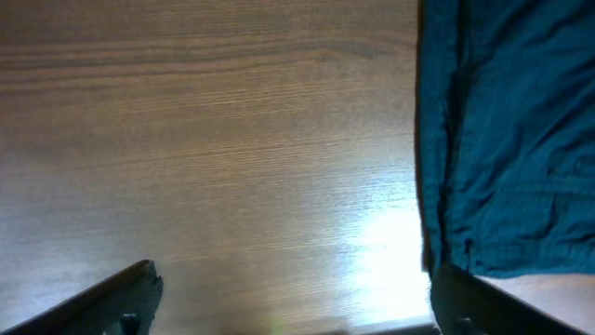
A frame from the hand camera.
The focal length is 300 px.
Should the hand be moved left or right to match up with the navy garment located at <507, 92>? right
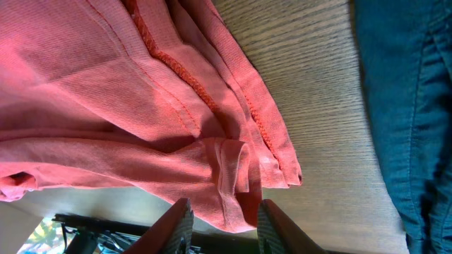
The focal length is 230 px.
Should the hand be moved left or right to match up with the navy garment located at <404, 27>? right
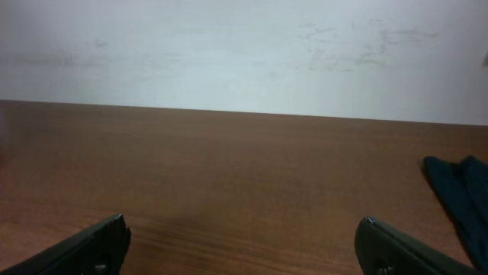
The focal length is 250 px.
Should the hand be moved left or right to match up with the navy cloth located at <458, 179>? right
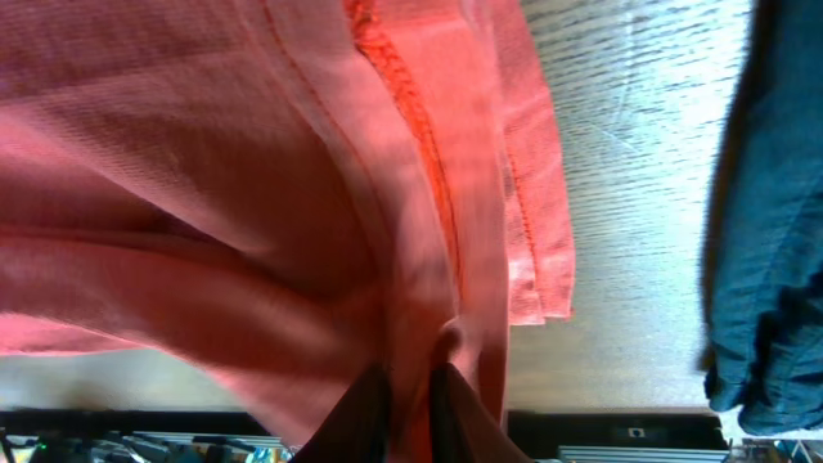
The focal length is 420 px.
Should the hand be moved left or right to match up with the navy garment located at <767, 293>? right
